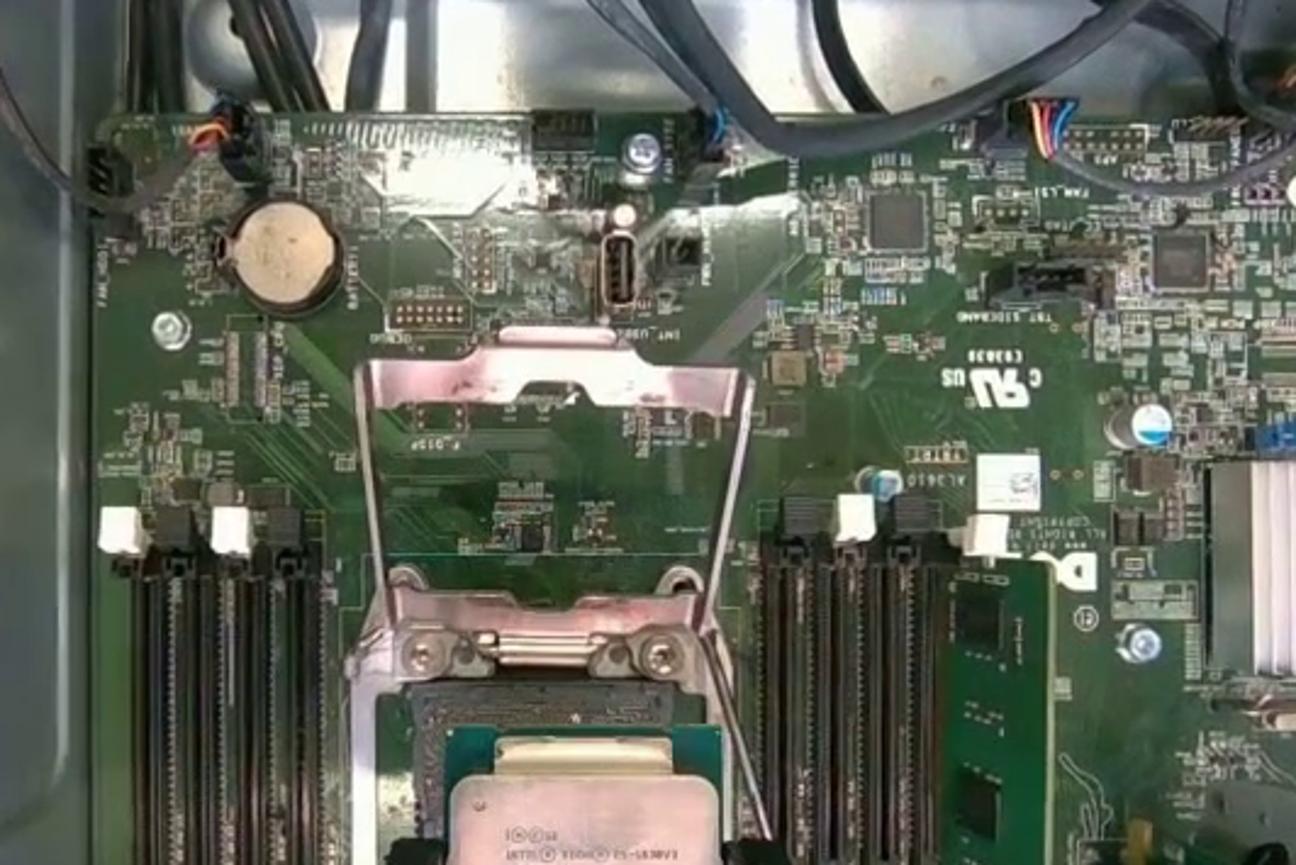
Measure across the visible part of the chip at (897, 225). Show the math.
Physical size ≈ 1.2 cm
Edge pixels: (897, 191), (897, 252)
Size in the image = 252 − 191 = 61 px
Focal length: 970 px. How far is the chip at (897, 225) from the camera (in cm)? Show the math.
Distance = focal length × physical size / size in the image = 970 × 1.2 / 61 = 19.1 cm
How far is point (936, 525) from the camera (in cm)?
19.2
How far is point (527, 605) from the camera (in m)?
0.189
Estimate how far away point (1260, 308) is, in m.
0.194
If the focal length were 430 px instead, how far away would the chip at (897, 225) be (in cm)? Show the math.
Distance = focal length × physical size / size in the image = 430 × 1.2 / 61 = 8.5 cm
